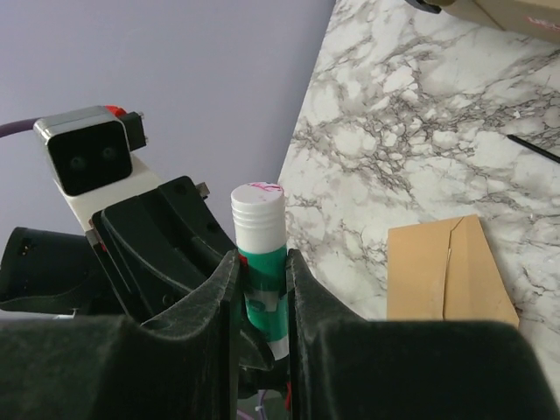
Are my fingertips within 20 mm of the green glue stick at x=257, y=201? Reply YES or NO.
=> NO
